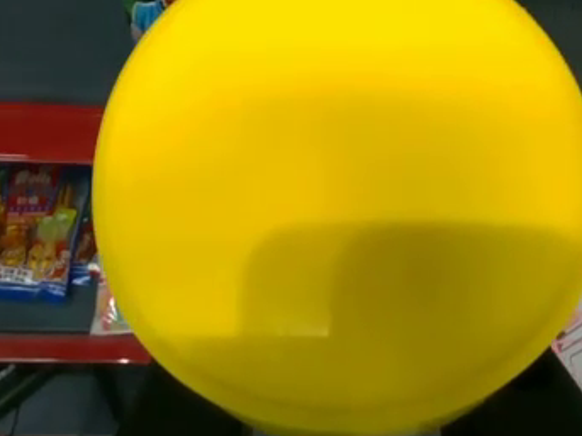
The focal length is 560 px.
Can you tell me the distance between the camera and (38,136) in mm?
384

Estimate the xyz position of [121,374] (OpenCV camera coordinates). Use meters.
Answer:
(-0.332, 0.311, 1.099)

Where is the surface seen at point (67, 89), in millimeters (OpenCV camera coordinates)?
(-151, -87, 385)

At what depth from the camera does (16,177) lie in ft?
2.643

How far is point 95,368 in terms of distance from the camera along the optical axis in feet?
3.601

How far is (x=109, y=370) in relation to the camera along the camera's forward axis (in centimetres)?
109.8

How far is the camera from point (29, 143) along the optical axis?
1.268 ft

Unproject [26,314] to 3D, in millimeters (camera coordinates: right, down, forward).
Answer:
(-344, 128, 731)

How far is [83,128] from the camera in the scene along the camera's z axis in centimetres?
38.2

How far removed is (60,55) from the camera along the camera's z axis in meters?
0.405

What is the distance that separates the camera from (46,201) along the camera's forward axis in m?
0.790

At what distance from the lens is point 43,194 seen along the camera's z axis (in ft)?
2.607

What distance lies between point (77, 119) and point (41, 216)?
0.451 meters
